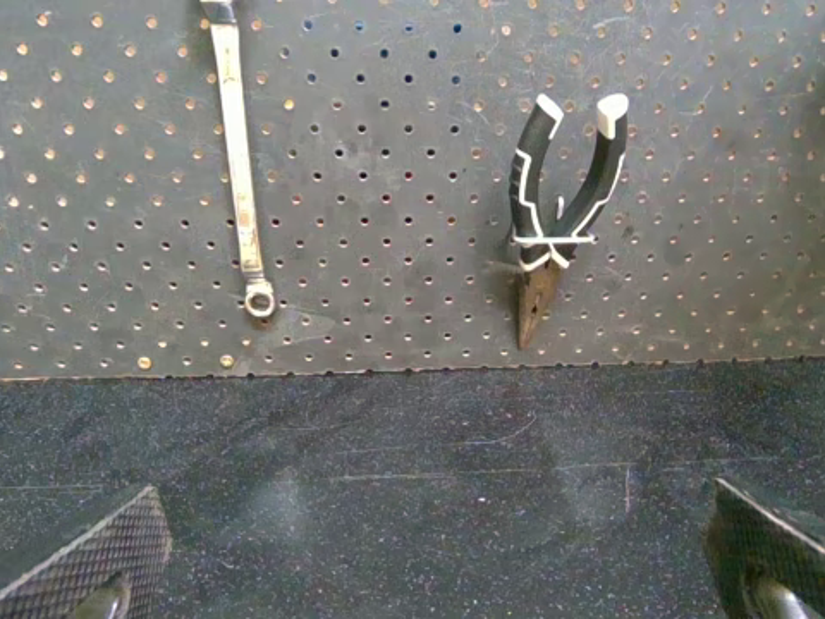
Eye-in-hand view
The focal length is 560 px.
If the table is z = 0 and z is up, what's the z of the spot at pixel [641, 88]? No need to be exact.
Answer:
7 inches
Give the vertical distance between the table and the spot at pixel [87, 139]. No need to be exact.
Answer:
6 inches
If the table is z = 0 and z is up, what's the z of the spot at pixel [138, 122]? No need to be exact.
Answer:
6 inches
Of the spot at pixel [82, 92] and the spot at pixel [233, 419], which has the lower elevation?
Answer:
the spot at pixel [233, 419]
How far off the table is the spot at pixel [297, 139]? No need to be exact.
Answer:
6 inches
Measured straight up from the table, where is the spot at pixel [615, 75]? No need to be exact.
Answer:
7 inches
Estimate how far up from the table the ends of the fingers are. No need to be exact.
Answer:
6 inches
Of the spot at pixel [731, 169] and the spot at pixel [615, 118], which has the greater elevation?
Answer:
the spot at pixel [615, 118]
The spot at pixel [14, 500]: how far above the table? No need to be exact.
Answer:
0 inches
